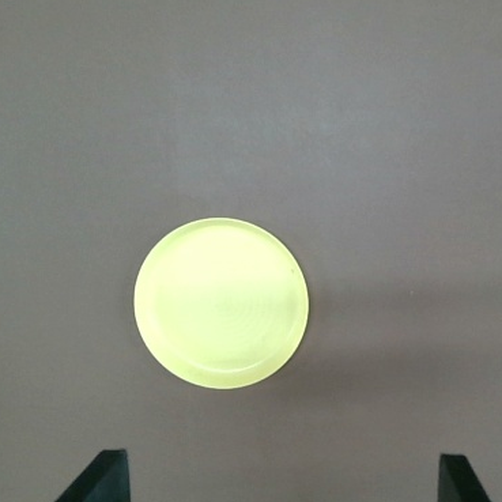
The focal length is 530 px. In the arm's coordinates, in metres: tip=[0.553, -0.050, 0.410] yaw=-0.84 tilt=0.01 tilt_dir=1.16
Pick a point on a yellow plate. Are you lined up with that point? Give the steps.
Yellow plate: at (221, 301)
Spot straight below the gripper: (310, 286)
Offset right in the image ≈ -0.098 m
Offset up in the image ≈ -0.015 m
Image right, in the arm's axes = (cos(yaw), sin(yaw)) = (cos(-0.84), sin(-0.84)) = (0.667, -0.745)
Image up, in the arm's axes = (-sin(yaw), cos(yaw)) = (0.745, 0.667)
Move = offset right · image right + offset up · image up = -0.098 · (0.667, -0.745) + (-0.015) · (0.745, 0.667) = (-0.077, 0.063) m
Goal = tip + move = (0.553, -0.050) + (-0.077, 0.063) = (0.476, 0.013) m
Length of the move = √((-0.077)² + 0.063²) = 0.099 m
Lined up (within 0.02 m)? 0.099 ≥ 0.02, so no
